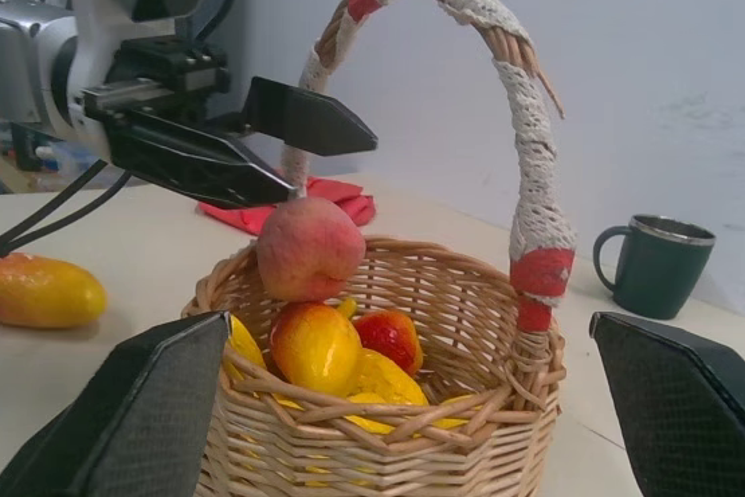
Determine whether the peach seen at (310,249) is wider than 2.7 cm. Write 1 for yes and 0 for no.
1
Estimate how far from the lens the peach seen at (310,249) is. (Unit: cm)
27.3 cm
